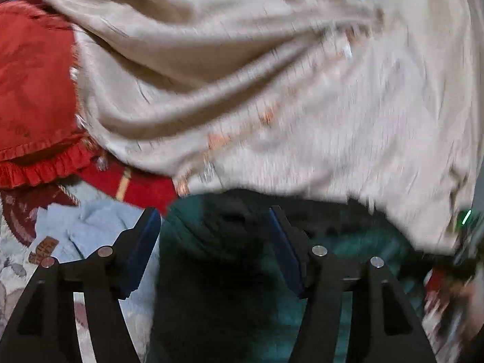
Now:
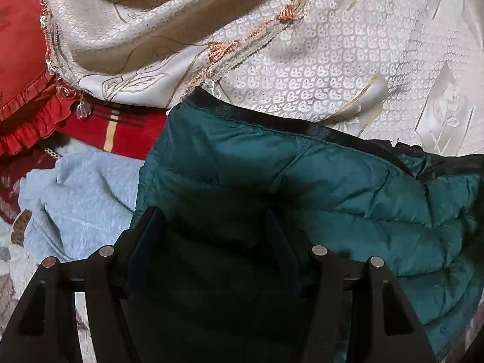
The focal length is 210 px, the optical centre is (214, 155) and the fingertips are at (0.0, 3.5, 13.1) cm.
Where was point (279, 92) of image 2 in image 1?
[254, 175]
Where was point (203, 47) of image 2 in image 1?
[204, 135]
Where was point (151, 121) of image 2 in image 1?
[158, 184]
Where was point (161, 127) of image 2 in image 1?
[165, 189]
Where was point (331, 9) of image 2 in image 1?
[300, 114]
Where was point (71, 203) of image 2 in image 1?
[98, 238]
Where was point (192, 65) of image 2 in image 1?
[194, 147]
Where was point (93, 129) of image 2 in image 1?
[108, 180]
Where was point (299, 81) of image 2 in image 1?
[269, 167]
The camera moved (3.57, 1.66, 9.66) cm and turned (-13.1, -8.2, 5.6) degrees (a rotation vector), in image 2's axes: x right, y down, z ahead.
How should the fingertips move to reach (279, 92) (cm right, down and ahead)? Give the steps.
In image 1: (254, 175)
Lens distortion: too large to triangulate
Depth by eye ~ 20.0 cm
Right of the camera ~ 6.6 cm
Down from the camera ~ -6.3 cm
From the fingertips = (right, down, depth) - fingertips = (6.6, -6.3, 20.0) - (0.0, 3.5, 13.1) = (6.6, -9.8, 6.9) cm
Would the fingertips close on that exact spot? no
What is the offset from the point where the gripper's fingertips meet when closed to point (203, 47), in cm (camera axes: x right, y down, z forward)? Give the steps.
In image 1: (204, 135)
Lens distortion: too large to triangulate
Depth by eye ~ 21.1 cm
Right of the camera ~ -1.2 cm
Down from the camera ~ -11.9 cm
From the fingertips = (right, down, depth) - fingertips = (-1.2, -11.9, 21.1) - (0.0, 3.5, 13.1) = (-1.2, -15.4, 8.0) cm
Would the fingertips close on that exact spot? no
